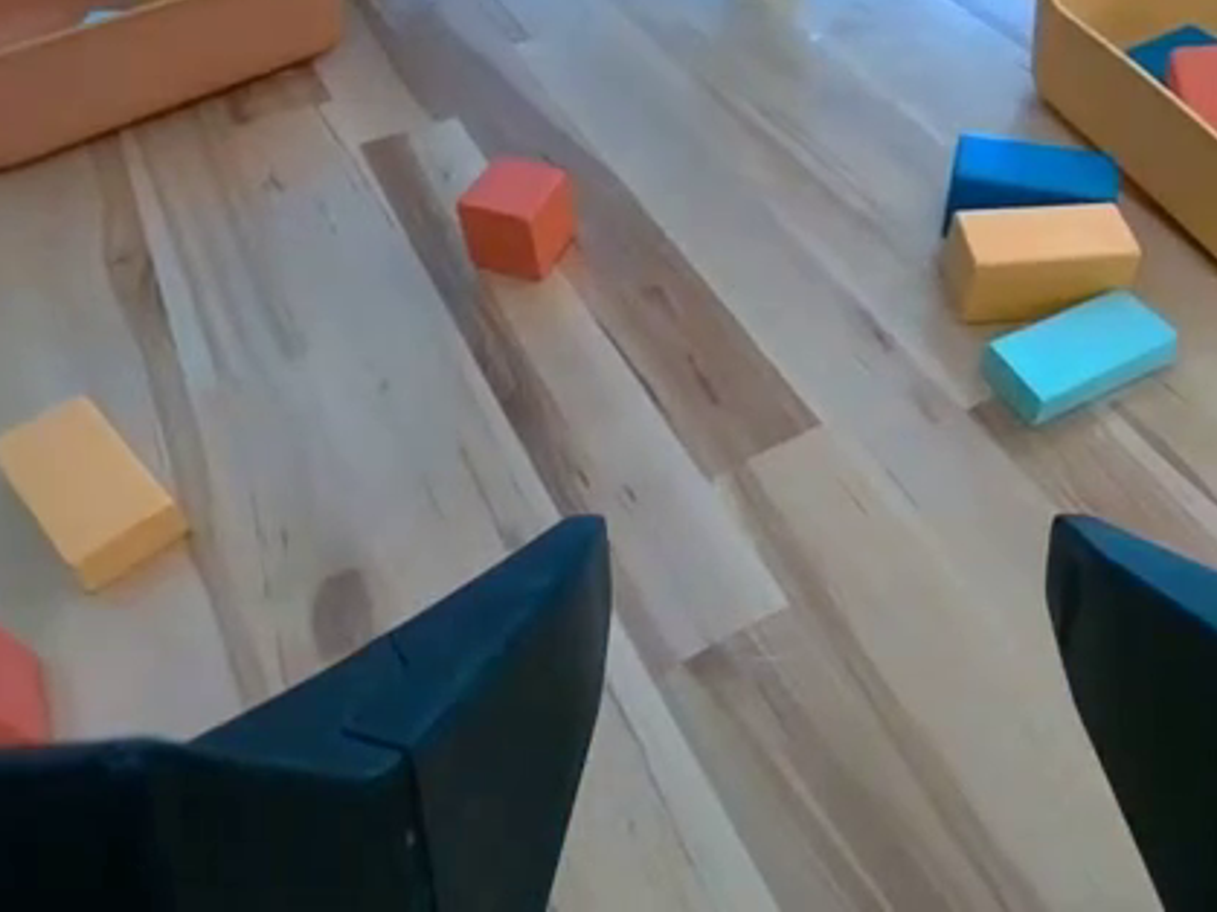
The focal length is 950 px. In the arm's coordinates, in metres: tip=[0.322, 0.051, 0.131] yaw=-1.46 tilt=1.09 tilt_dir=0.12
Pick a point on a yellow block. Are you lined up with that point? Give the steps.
Yellow block: at (100, 503)
Going straight down, the gripper lands at: (805, 890)
Gap right in the image: about -0.197 m
Gap up in the image: about 0.092 m
Image right, in the arm's axes = (cos(yaw), sin(yaw)) = (cos(-1.46), sin(-1.46)) = (0.111, -0.994)
Image up, in the arm's axes = (-sin(yaw), cos(yaw)) = (0.994, 0.111)
Move = gap right * image right + gap up * image up = -0.197 * (0.111, -0.994) + 0.092 * (0.994, 0.111) = (0.070, 0.206) m
Goal = tip + move = (0.322, 0.051) + (0.070, 0.206) = (0.392, 0.257) m
Length of the move = sqrt(0.070^2 + 0.206^2) = 0.218 m
Lined up (within 0.02 m)? 0.218 >= 0.02, so no
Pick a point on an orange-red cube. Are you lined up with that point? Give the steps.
Orange-red cube: at (518, 198)
Going straight down, the gripper lands at: (805, 890)
Gap right in the image: about -0.097 m
Gap up in the image: about 0.215 m
Image right, in the arm's axes = (cos(yaw), sin(yaw)) = (cos(-1.46), sin(-1.46)) = (0.111, -0.994)
Image up, in the arm's axes = (-sin(yaw), cos(yaw)) = (0.994, 0.111)
Move = gap right * image right + gap up * image up = -0.097 * (0.111, -0.994) + 0.215 * (0.994, 0.111) = (0.203, 0.120) m
Goal = tip + move = (0.322, 0.051) + (0.203, 0.120) = (0.525, 0.171) m
Length of the move = sqrt(0.203^2 + 0.120^2) = 0.236 m
Lined up (within 0.02 m)? 0.236 >= 0.02, so no
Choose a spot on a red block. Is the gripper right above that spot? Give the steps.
Red block: at (1209, 71)
Going straight down, the gripper lands at: (805, 890)
Gap right in the image: about 0.182 m
Gap up in the image: about 0.313 m
Image right, in the arm's axes = (cos(yaw), sin(yaw)) = (cos(-1.46), sin(-1.46)) = (0.111, -0.994)
Image up, in the arm's axes = (-sin(yaw), cos(yaw)) = (0.994, 0.111)
Move = gap right * image right + gap up * image up = 0.182 * (0.111, -0.994) + 0.313 * (0.994, 0.111) = (0.331, -0.146) m
Goal = tip + move = (0.322, 0.051) + (0.331, -0.146) = (0.653, -0.095) m
Length of the move = sqrt(0.331^2 + (-0.146)^2) = 0.362 m
Lined up (within 0.02 m)? 0.362 >= 0.02, so no
